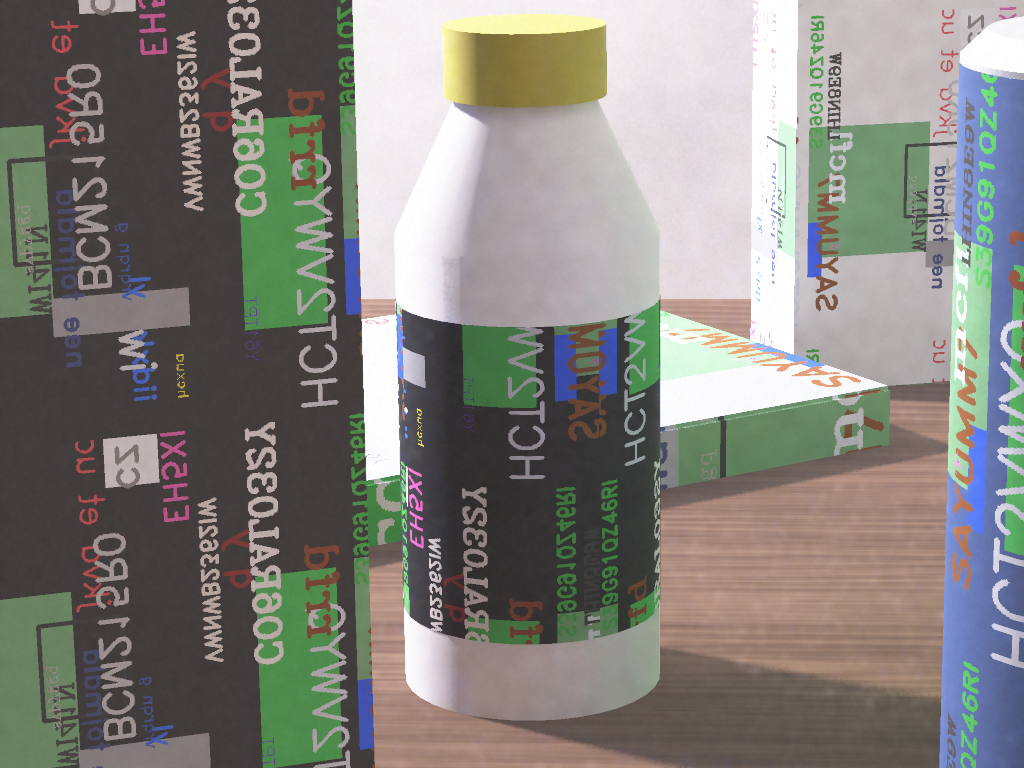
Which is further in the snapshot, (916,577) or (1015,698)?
(916,577)

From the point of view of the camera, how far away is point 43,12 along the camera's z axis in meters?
0.323

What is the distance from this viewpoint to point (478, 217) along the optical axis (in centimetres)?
47.5

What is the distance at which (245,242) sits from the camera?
0.338 m

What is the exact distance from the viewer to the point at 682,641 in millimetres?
534

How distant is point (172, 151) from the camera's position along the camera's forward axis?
1.089 ft

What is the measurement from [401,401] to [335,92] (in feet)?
0.543

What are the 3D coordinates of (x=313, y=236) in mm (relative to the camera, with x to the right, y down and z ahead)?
(-25, -19, 340)

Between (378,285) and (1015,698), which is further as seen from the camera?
(378,285)

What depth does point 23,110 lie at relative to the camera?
12.78 inches

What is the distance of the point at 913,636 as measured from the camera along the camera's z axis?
21.04 inches

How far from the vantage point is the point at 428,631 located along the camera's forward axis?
1.639 feet

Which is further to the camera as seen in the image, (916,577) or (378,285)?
(378,285)

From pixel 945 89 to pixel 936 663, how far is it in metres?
0.229

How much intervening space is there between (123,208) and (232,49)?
0.024m

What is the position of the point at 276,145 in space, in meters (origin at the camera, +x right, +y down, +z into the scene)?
(-0.030, -0.030, 0.336)

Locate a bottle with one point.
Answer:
[529, 386]

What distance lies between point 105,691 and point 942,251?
0.413m
